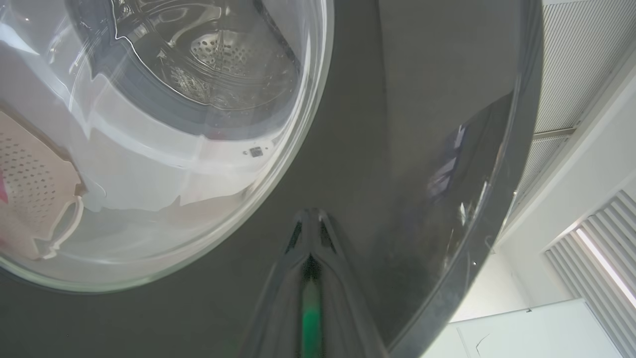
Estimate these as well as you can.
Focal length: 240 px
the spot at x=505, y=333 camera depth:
1.17 m
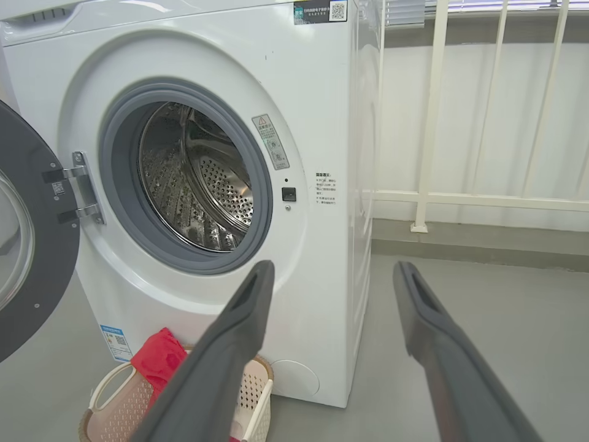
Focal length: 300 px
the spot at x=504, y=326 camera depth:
0.77 m
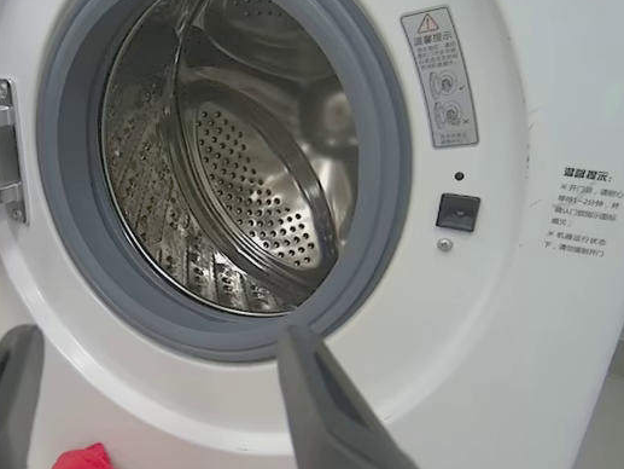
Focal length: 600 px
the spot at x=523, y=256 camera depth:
0.38 m
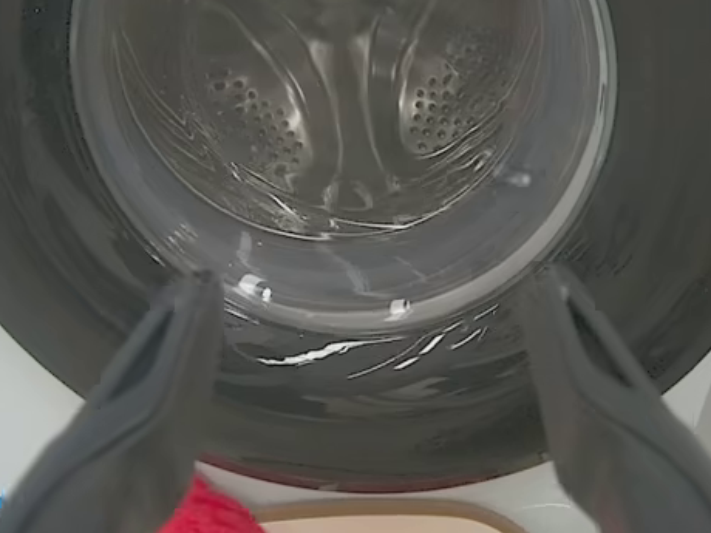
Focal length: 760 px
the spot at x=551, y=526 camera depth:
0.61 m
